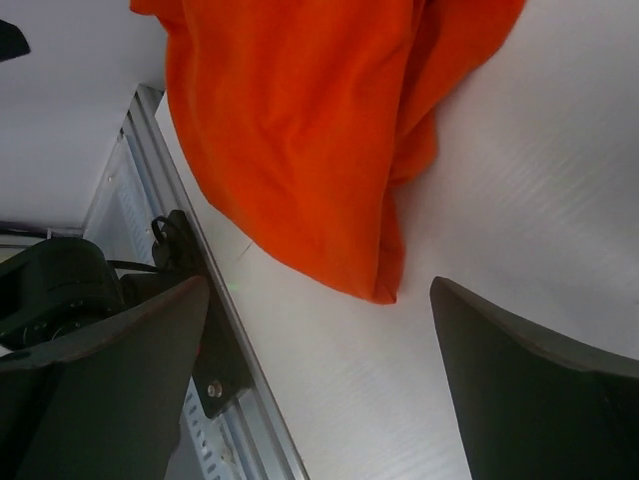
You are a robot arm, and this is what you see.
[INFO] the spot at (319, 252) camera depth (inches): 9.1
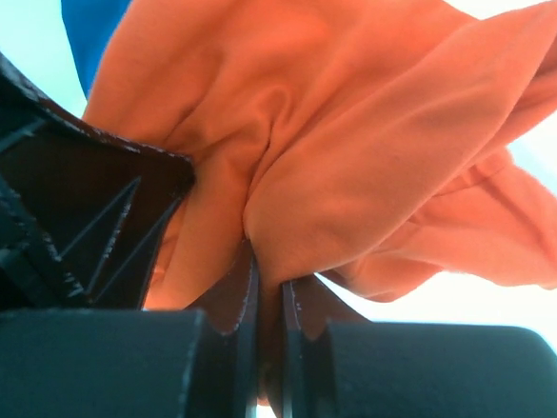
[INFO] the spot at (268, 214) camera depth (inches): 4.7
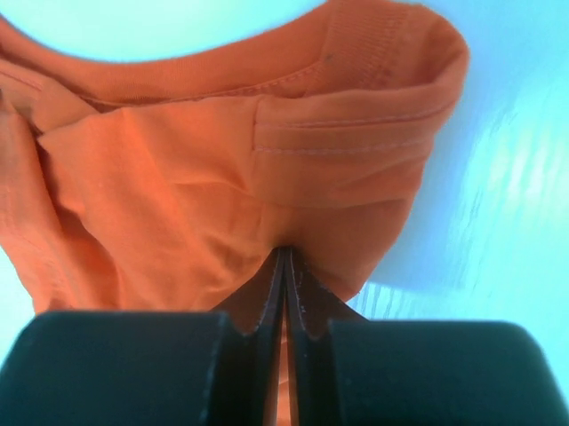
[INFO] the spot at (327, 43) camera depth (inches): 4.4
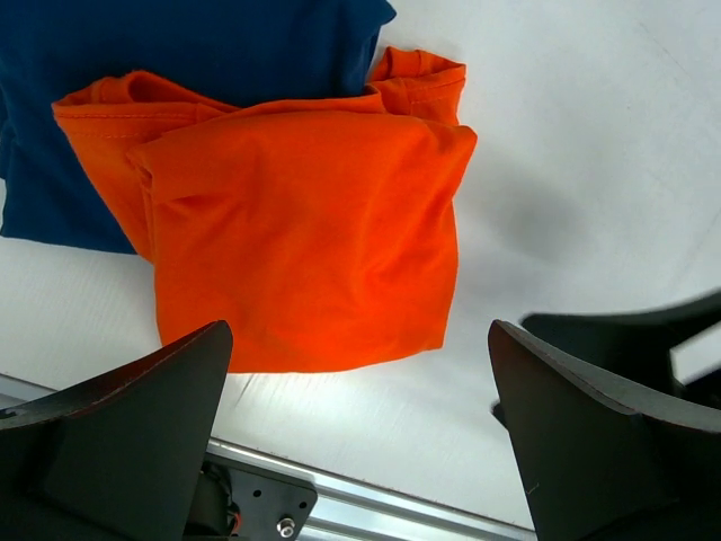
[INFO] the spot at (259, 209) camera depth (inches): 8.6
